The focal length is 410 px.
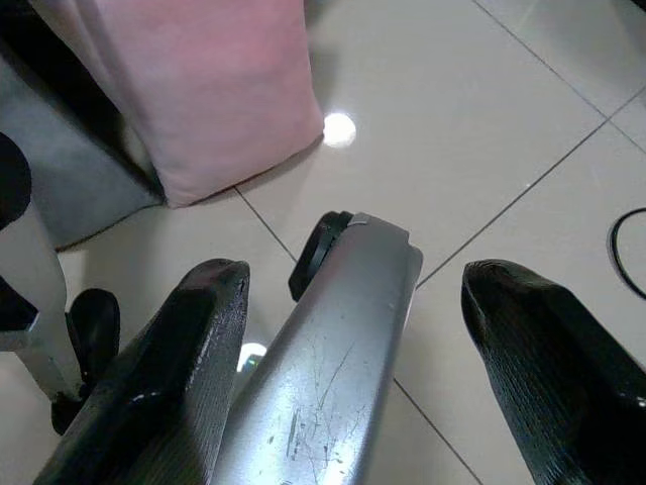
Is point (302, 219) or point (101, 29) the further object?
point (302, 219)

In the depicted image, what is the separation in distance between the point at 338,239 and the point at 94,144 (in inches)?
15.81

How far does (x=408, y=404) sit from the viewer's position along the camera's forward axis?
0.56 m

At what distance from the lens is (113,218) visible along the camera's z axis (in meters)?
0.59

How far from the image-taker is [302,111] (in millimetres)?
556

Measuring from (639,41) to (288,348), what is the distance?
39.12 inches

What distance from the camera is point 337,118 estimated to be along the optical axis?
0.68 metres

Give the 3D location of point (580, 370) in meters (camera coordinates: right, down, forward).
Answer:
(0.039, 0.020, 0.060)

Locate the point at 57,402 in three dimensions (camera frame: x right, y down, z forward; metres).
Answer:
(-0.327, 0.203, 0.510)

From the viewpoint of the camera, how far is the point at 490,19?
2.587 feet

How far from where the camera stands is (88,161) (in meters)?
0.51

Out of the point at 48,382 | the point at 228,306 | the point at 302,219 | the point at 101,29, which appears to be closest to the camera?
the point at 228,306

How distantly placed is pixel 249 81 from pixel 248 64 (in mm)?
21

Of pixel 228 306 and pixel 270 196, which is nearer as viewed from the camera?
pixel 228 306

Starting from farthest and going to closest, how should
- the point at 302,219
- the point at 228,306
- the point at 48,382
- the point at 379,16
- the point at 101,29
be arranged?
the point at 379,16
the point at 302,219
the point at 48,382
the point at 101,29
the point at 228,306

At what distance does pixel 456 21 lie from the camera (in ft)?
2.56

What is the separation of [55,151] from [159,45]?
199mm

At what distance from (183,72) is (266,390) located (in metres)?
0.36

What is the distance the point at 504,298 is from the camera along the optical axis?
8.1 cm

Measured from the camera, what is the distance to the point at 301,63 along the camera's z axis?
0.48 metres

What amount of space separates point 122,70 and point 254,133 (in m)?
0.17

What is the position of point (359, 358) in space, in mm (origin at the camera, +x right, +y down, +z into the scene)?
(17, 51, 174)
